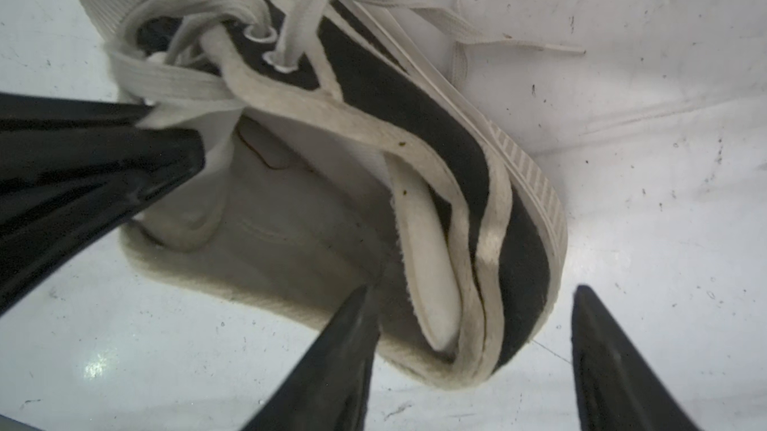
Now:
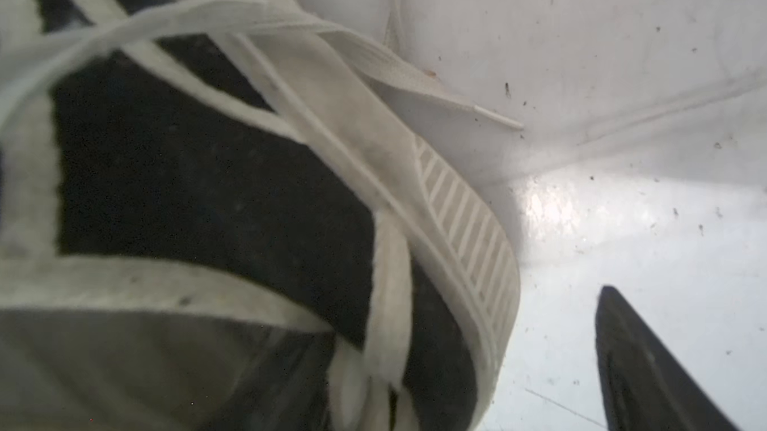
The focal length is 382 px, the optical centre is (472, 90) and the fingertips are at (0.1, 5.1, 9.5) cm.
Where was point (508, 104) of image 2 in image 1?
[533, 100]
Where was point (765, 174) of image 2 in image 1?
[705, 169]
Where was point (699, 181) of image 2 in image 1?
[661, 169]
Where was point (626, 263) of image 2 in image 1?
[605, 229]
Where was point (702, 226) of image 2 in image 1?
[661, 204]
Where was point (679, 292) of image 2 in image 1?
[642, 254]
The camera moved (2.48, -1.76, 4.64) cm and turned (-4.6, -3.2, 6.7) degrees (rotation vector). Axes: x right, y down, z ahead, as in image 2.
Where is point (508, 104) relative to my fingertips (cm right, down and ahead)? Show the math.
Same point in image 1: (533, 100)
Lens distortion: small
With the camera's turn undone = (533, 100) rotated by (4.6, 3.2, -6.7) degrees = (554, 61)
Parallax in x = 554 − 508 = 46 px
Pixels from centre = 554 − 472 = 82 px
Depth = (focal length × move right − pixels from centre × move ahead) ÷ parallax = (382 × 2.48 − 82 × 4.64) ÷ 46 = (947.36 − 380.48) ÷ 46 = 566.88 ÷ 46 = 12.3 cm
Right of the camera = (x − centre x) × depth ÷ focal length = (508 − 472) × 12.3 ÷ 382 = 1.2 cm
Down from the camera = (y − centre y) × depth ÷ focal length = (104 − 90) × 12.3 ÷ 382 = 0.5 cm
Offset = (right, down, depth) − fingertips = (1.2, 0.5, 12.3) − (0.1, 5.1, 9.5) = (1.1, -4.6, 2.8) cm
If I closed now, would that point be between the fingertips? no
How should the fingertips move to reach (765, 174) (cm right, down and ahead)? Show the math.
Same point in image 1: (705, 169)
Lens distortion: small
With the camera's turn undone = (705, 169) rotated by (4.6, 3.2, -6.7) degrees = (739, 110)
Parallax in y = 110 − 174 = -64 px
Pixels from centre = 110 − 90 = 20 px
Depth = (focal length × move down − pixels from centre × move ahead) ÷ parallax = (382 × (-1.76) − 20 × 4.64) ÷ (-64) = (-672.32 − 92.8) ÷ (-64) = -765.12 ÷ (-64) = 12.0 cm
Right of the camera = (x − centre x) × depth ÷ focal length = (765 − 472) × 12.0 ÷ 382 = 9.2 cm
Down from the camera = (y − centre y) × depth ÷ focal length = (174 − 90) × 12.0 ÷ 382 = 2.6 cm
Offset = (right, down, depth) − fingertips = (9.2, 2.6, 12.0) − (0.1, 5.1, 9.5) = (9.1, -2.5, 2.5) cm
If I closed now, would that point be between the fingertips? no
